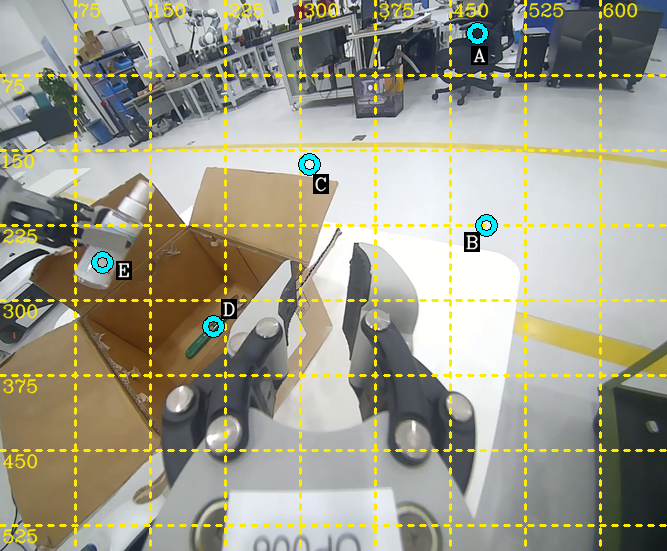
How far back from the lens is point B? Roughly 52.0 inches.
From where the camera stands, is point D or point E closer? Point E.
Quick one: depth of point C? Roughly 88.6 inches.
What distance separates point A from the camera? Roughly 83.8 inches.
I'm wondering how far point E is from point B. Roughly 61.3 inches.
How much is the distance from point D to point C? Roughly 80.7 inches.
